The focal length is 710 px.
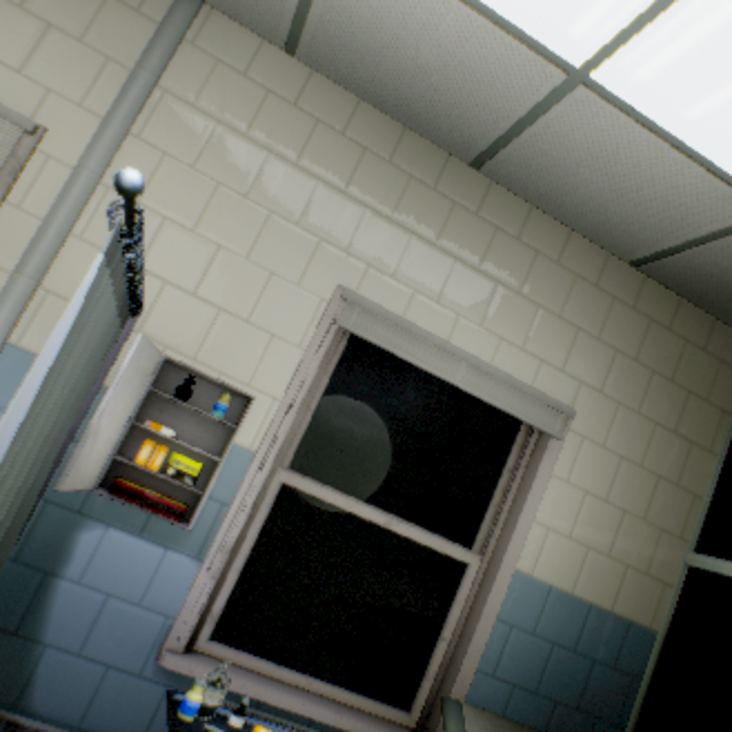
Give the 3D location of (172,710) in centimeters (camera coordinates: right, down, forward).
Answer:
(-61, 111, 234)

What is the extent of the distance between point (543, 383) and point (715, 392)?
1068 millimetres

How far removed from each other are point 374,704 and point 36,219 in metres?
2.57

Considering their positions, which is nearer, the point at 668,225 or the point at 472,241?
the point at 668,225

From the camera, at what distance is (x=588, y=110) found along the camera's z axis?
8.86 ft

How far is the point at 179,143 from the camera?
10.4 ft

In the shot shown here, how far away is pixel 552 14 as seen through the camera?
234cm

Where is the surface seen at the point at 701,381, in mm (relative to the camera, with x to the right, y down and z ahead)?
(1858, 87, 3779)

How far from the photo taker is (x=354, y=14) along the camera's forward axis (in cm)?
282

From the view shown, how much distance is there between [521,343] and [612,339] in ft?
1.76

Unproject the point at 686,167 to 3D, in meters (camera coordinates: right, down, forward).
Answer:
(1.28, -0.79, 2.75)

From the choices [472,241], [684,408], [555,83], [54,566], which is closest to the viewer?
[555,83]

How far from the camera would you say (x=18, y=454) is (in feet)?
5.26

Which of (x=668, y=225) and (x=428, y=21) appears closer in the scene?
(x=428, y=21)

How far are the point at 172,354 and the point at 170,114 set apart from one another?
1.05 meters

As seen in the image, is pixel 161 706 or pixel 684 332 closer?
pixel 161 706

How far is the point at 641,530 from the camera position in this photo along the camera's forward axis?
11.8 feet

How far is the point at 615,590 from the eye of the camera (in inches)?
139

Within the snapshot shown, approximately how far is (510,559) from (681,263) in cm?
169

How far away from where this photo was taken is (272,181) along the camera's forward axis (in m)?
3.26

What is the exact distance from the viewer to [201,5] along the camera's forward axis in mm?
3205

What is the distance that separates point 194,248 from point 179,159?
39cm

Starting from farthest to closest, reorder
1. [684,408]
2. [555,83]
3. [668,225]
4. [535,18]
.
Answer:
[684,408], [668,225], [555,83], [535,18]
